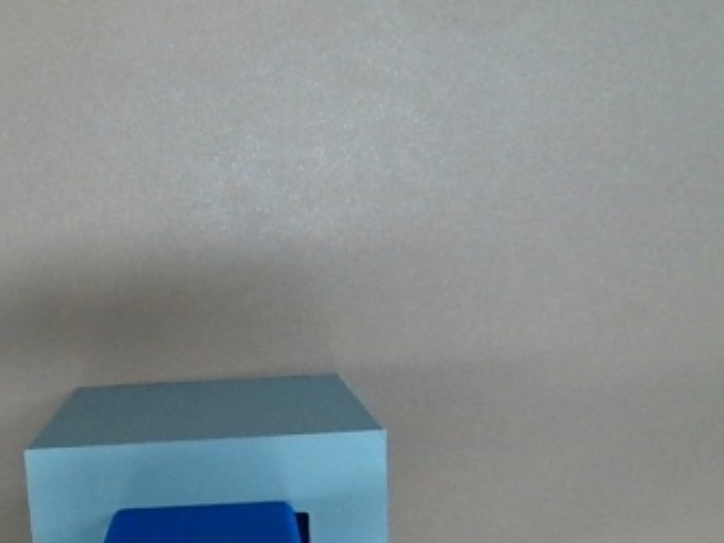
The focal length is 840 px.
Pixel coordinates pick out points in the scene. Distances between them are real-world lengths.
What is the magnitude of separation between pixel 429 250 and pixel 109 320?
0.11m

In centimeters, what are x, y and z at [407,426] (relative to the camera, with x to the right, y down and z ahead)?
(1.5, 5.3, 28.7)

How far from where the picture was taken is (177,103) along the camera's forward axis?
0.27 meters

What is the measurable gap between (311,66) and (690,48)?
0.407 feet

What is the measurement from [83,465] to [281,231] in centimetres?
11.1

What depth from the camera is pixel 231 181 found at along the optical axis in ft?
0.89

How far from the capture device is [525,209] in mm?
290

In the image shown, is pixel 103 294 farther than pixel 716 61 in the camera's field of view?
No

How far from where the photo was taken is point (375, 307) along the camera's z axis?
0.28m

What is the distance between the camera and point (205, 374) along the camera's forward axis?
0.900ft

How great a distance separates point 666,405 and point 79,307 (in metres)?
0.20

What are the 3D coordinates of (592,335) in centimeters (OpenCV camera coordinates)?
(7.8, 2.3, 29.7)

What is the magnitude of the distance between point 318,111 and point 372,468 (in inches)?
4.94

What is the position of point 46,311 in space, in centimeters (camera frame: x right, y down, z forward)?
(-10.3, 1.3, 26.4)

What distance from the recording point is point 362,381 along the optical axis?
0.930 feet

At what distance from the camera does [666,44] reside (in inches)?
11.59

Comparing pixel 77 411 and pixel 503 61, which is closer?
pixel 77 411

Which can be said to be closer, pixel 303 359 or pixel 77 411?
pixel 77 411

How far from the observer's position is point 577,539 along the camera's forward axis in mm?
301

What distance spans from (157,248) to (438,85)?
0.343 ft

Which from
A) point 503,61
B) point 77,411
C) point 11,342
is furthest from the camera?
point 503,61

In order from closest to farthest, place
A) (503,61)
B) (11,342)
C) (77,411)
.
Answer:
(77,411) → (11,342) → (503,61)

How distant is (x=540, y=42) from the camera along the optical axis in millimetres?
287
